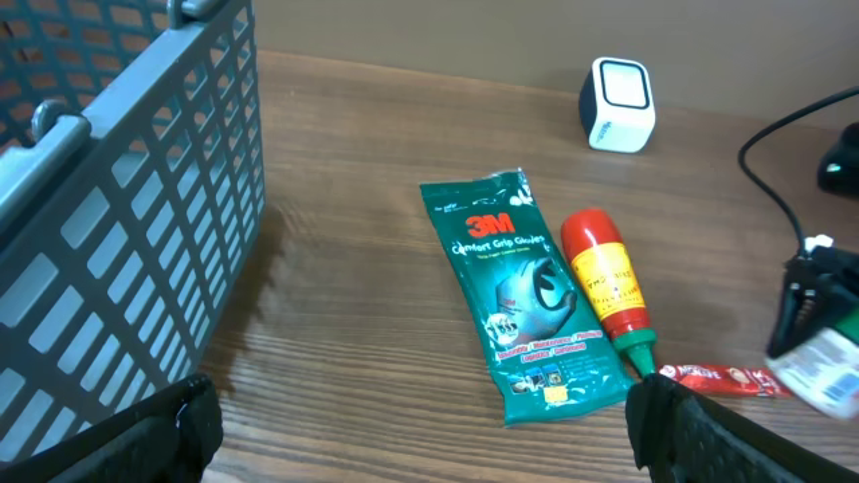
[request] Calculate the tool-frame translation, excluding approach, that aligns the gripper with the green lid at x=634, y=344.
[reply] right by 19.2 cm, down by 19.5 cm
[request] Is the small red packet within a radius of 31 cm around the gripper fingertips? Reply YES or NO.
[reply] NO
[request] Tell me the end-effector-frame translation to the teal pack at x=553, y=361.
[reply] right by 11.2 cm, down by 20.1 cm, forward by 23.9 cm
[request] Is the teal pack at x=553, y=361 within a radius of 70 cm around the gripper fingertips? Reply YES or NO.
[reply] YES
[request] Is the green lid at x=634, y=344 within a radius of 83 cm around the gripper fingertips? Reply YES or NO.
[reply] YES
